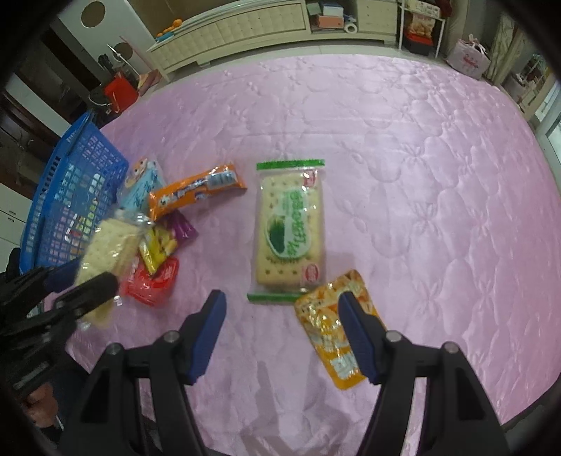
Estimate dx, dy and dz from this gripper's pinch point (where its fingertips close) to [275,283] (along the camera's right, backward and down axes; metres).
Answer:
(-0.006, -0.042, 0.001)

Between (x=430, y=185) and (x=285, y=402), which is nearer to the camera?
(x=285, y=402)

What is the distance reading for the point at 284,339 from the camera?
16.7cm

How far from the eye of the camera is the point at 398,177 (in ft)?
0.605

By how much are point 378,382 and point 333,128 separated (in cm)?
23.5

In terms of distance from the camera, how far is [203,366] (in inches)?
2.81

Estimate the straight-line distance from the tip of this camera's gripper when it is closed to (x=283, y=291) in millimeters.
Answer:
45

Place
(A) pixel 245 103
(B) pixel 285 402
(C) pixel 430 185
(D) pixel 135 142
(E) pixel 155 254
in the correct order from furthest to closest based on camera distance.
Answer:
(D) pixel 135 142 → (A) pixel 245 103 → (E) pixel 155 254 → (C) pixel 430 185 → (B) pixel 285 402

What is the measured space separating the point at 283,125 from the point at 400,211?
0.161 meters

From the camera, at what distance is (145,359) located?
60 millimetres

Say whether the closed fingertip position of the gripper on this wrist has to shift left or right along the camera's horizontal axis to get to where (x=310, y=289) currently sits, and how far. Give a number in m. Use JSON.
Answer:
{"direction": "right", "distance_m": 0.022}

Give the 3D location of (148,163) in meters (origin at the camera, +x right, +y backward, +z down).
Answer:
(-0.163, -0.212, -0.089)

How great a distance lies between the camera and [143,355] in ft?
0.203

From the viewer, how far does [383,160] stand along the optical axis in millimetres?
192

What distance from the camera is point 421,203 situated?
17.3 cm

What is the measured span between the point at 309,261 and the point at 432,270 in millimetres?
113

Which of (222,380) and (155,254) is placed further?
(155,254)

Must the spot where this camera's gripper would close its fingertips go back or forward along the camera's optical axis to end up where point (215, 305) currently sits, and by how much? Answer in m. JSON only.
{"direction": "back", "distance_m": 0.031}

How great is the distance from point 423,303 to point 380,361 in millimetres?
123

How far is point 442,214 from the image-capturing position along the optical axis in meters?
0.166

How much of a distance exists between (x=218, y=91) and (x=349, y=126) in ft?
0.734

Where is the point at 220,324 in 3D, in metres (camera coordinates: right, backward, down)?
(-0.032, -0.101, 0.045)

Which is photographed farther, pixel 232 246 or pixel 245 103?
pixel 245 103

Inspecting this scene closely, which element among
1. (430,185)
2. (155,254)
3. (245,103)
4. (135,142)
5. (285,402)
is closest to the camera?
(285,402)

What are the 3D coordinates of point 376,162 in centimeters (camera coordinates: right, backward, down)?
(9.5, -19.3, -7.6)

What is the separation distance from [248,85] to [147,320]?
35.1cm

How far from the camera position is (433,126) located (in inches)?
7.49
